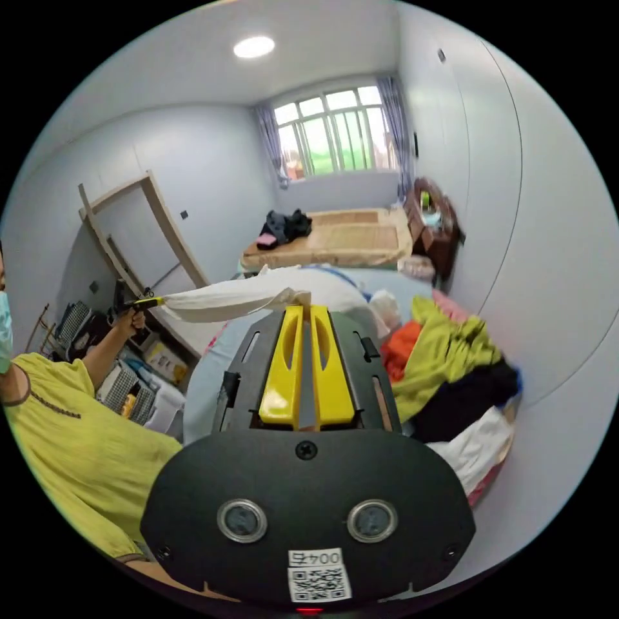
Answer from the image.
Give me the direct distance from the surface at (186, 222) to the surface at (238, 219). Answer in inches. About 59.3 inches.
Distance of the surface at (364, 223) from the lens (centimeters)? The camera is 338.8 centimeters from the surface at (364, 223).
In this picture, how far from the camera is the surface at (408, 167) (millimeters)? Estimated at 3300 millimeters.
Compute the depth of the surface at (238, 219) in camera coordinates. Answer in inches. Approximately 163.7 inches.
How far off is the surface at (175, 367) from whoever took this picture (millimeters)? Looks like 2483 millimeters.
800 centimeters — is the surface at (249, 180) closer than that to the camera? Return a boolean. True
